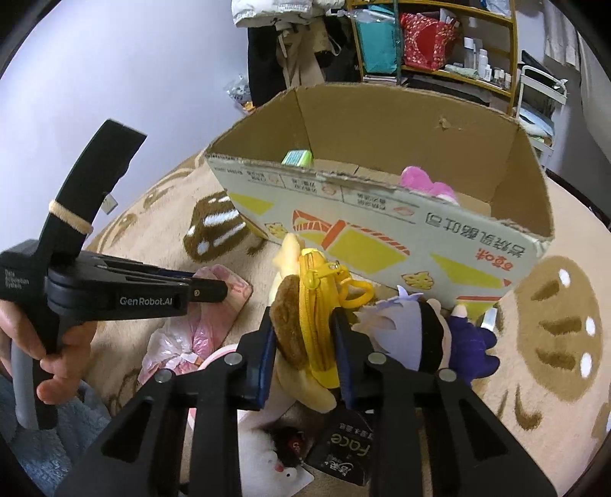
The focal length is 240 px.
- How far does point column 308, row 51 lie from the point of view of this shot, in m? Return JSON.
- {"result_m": 0.777}
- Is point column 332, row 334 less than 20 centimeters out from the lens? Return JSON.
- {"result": true}
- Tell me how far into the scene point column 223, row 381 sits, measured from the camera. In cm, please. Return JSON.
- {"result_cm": 6.5}
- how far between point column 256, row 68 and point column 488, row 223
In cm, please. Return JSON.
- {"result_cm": 115.2}
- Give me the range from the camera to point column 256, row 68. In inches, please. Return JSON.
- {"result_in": 32.2}
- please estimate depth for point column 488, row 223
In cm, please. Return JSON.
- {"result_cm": 8.0}
